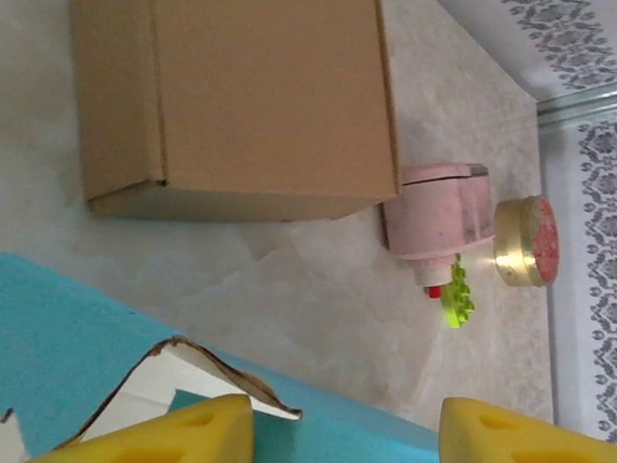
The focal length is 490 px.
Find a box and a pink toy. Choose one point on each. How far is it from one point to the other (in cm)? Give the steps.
Box: pixel (232, 67), depth ≈ 18.6 cm
Pink toy: pixel (440, 216), depth ≈ 31.6 cm
Gap in the image plane ≈ 11.6 cm
Depth gap = 31.6 - 18.6 = 13.0 cm
Straight-line distance = √(gap in the image plane² + depth gap²) = √(11.6² + 13.0²) = 17.4 cm
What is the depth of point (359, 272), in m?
0.32
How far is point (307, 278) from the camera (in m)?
0.28
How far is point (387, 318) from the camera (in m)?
0.35
